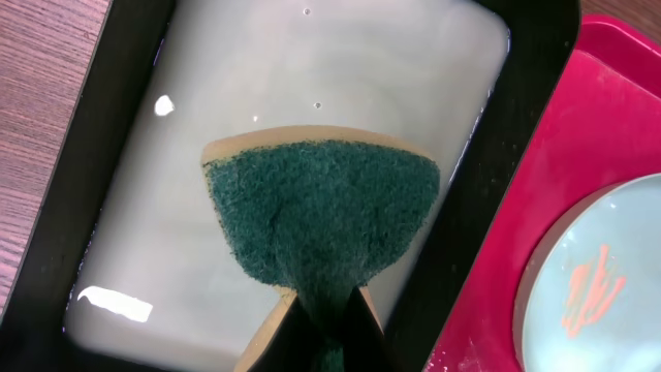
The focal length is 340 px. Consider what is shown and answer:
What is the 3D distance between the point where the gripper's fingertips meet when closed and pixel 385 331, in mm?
131

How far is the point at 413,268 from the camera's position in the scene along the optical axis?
0.674ft

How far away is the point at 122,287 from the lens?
0.179m

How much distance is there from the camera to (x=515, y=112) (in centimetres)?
17.5

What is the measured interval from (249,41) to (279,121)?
0.140ft

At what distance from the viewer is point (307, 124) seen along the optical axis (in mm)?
183

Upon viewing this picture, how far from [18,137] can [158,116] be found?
0.067 metres

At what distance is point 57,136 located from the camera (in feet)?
0.543

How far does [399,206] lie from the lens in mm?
93

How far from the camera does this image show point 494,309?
0.727 ft

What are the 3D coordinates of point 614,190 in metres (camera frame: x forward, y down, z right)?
(0.214, 0.002, 0.183)

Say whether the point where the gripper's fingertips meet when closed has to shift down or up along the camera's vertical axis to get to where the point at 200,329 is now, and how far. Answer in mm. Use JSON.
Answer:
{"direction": "down", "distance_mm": 47}

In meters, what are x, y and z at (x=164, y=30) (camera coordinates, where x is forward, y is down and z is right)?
(0.162, -0.076, -0.081)

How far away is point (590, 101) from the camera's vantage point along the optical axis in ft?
0.686

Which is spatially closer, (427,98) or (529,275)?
(427,98)

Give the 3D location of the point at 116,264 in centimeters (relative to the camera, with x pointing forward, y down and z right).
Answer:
(17.6, 4.1, -11.4)

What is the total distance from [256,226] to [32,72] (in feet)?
0.515

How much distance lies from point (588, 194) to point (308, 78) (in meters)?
0.197

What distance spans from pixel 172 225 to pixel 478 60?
195mm

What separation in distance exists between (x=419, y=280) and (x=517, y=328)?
0.289 feet

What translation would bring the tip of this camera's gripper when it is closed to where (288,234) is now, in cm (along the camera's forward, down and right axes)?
(-0.7, -2.1, -1.0)

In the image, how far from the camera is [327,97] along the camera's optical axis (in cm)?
18.2

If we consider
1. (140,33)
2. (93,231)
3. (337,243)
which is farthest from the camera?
(93,231)

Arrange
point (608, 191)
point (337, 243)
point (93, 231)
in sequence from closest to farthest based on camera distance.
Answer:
point (337, 243) < point (93, 231) < point (608, 191)

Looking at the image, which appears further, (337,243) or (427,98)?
(427,98)

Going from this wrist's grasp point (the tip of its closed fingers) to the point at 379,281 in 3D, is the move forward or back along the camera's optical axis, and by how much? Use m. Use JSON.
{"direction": "forward", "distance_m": 0.109}
